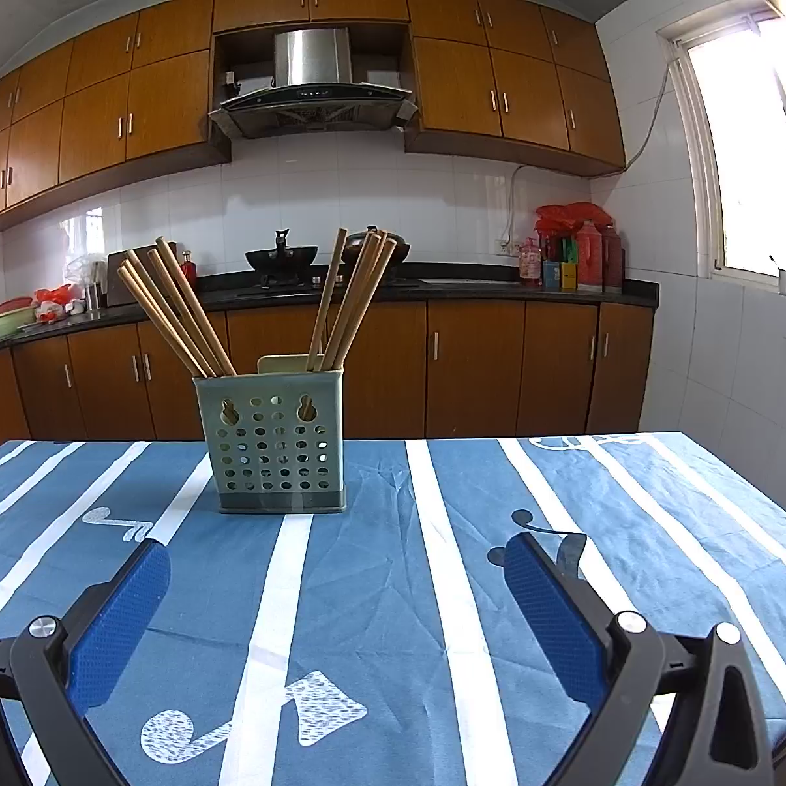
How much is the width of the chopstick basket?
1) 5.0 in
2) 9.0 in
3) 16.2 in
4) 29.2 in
1
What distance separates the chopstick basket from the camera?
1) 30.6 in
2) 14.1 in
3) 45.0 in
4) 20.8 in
2
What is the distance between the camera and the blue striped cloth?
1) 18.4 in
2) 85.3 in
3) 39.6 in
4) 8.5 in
4
